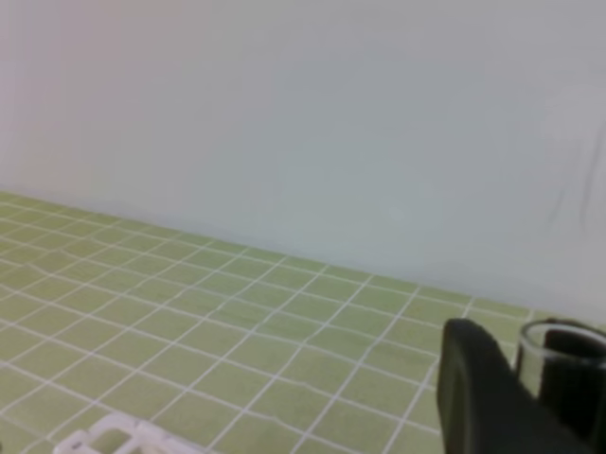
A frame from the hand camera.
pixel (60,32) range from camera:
0.648 m
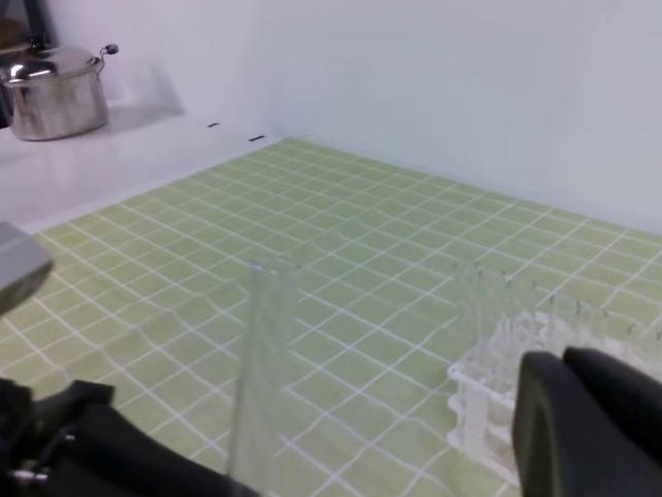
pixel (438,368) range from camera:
0.542 m
